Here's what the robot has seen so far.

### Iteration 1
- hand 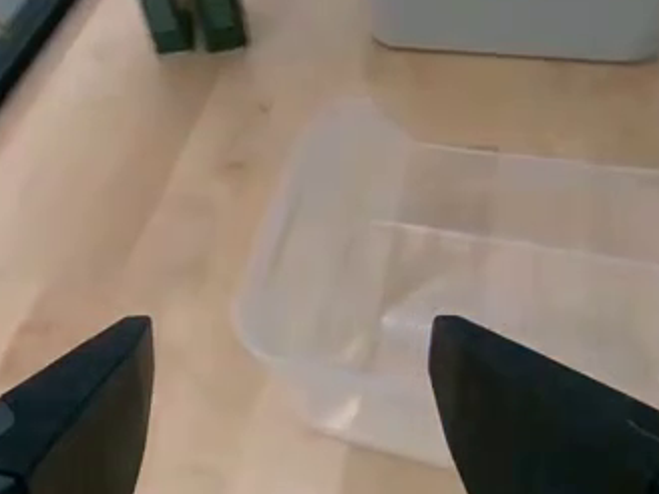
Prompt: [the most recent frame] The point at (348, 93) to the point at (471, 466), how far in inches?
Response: 14.1 inches


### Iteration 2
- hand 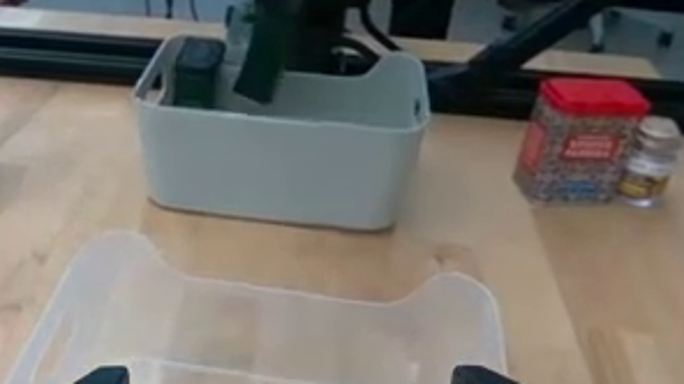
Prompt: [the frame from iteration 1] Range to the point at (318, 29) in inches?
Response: 18.6 inches


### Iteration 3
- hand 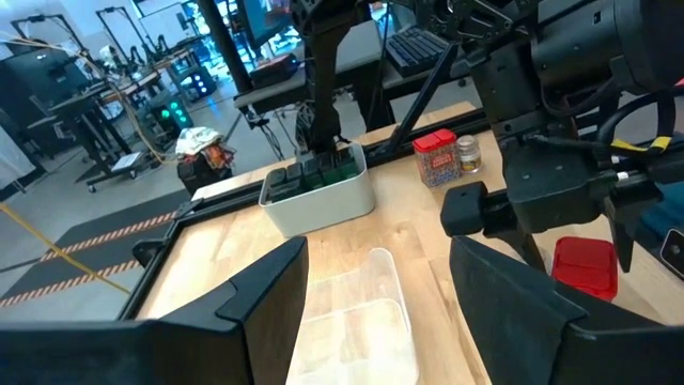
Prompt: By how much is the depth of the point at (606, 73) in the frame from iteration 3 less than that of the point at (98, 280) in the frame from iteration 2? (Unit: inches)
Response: 5.9 inches

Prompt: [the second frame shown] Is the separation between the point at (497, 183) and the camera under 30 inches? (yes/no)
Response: yes

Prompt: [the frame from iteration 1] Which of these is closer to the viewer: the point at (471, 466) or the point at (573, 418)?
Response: the point at (573, 418)

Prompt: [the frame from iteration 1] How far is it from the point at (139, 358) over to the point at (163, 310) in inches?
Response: 10.1 inches

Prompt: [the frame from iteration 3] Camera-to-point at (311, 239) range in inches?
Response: 23.6 inches

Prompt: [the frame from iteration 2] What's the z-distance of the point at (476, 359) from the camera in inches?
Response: 13.8 inches

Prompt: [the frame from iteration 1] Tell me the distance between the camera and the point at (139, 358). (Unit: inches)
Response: 3.6 inches

